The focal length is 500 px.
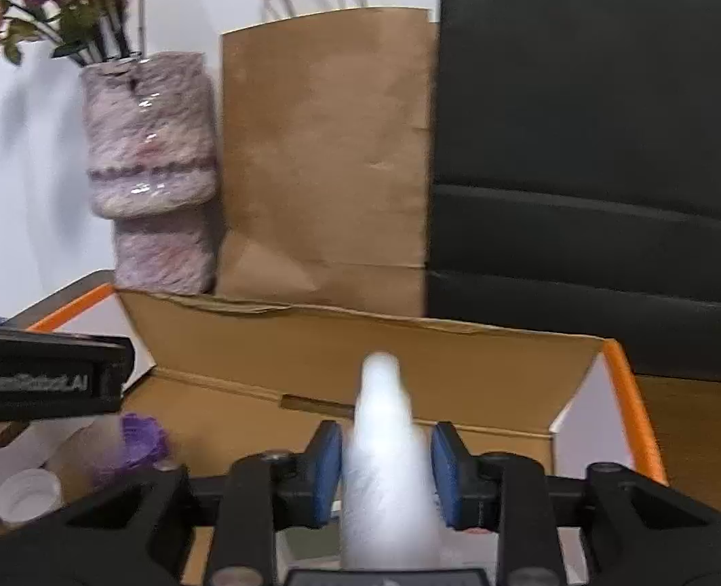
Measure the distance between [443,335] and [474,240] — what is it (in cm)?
10.8

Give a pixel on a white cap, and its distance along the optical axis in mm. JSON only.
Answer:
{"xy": [23, 494], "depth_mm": 209}

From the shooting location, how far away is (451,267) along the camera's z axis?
1.208ft

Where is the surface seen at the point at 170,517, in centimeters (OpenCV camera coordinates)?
(-3.2, 3.7, 7.4)

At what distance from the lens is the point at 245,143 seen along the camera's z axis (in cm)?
45.1

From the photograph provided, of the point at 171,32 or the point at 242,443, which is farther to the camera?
the point at 171,32

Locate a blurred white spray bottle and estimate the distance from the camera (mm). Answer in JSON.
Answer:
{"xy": [386, 475], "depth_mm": 113}

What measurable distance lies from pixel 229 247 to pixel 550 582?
0.47 meters

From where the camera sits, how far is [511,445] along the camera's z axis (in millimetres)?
274

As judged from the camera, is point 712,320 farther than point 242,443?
Yes

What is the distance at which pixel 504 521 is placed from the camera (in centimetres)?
7.0

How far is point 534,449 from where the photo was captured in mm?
269

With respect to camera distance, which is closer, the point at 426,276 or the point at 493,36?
the point at 493,36

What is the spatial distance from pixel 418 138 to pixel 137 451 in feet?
1.00

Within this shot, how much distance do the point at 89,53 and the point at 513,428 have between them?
0.49 meters

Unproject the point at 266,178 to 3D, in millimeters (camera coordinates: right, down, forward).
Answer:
(-86, -104, 446)

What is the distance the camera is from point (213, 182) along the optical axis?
474 millimetres

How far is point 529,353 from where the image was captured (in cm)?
26.4

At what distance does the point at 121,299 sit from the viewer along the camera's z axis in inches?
13.23
